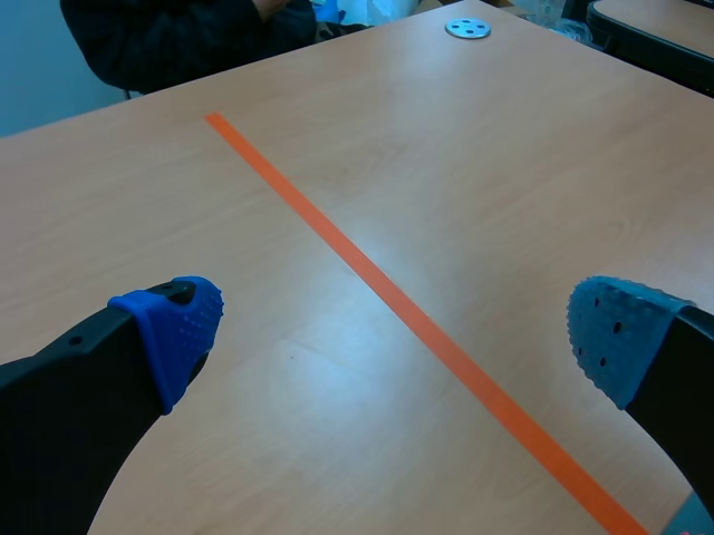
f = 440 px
**Question:** Check: the spot at (x=305, y=487) nearer than 600 millimetres to camera? Answer yes or no.
**Answer:** Yes.

**Question:** Along the viewing direction, how far away is the spot at (x=393, y=354)? Roughly is fine.
**Answer:** 340 millimetres.

**Question:** At what distance from the camera does the spot at (x=128, y=304) appear? Roughly is fine.
**Answer:** 85 millimetres.

**Question:** Which is closest to the camera between the spot at (x=179, y=38) and the spot at (x=248, y=99)?
**Answer:** The spot at (x=248, y=99).

**Question:** Which is farther away in this picture, the spot at (x=306, y=444) or the spot at (x=324, y=223)?
**Answer:** The spot at (x=324, y=223).

